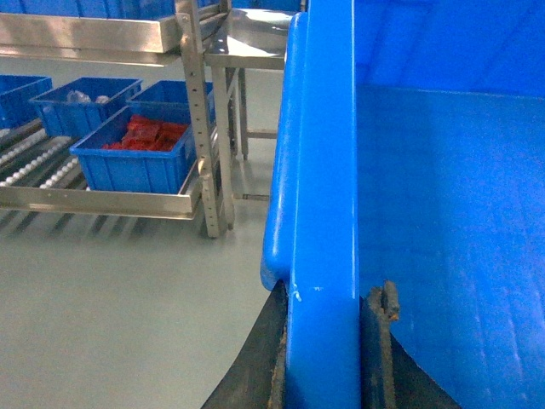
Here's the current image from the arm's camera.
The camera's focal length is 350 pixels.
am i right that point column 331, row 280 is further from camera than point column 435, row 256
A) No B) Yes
A) No
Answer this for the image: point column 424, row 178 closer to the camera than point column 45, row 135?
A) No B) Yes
B) Yes
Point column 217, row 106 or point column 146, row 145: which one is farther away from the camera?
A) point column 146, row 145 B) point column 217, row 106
A) point column 146, row 145
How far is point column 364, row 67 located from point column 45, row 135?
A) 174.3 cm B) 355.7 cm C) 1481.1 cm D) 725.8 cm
A) 174.3 cm
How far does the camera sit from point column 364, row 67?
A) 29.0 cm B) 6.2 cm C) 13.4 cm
A) 29.0 cm
